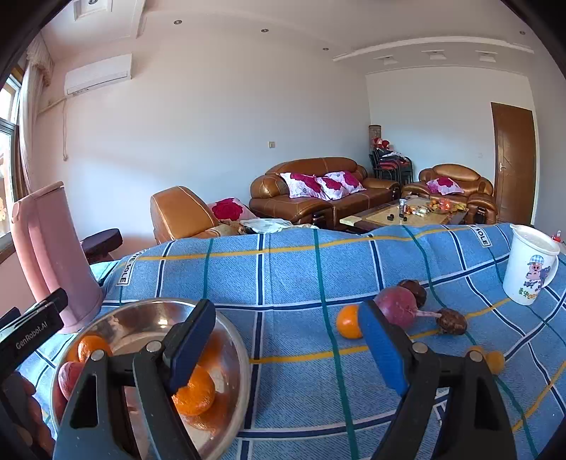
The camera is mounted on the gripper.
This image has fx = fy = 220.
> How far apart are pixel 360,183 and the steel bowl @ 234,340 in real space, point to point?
10.1 feet
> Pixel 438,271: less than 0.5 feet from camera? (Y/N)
N
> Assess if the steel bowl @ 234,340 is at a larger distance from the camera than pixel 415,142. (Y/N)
N
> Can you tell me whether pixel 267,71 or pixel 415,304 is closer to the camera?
pixel 415,304
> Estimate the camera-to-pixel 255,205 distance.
8.2 feet
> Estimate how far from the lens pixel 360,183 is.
9.5 feet
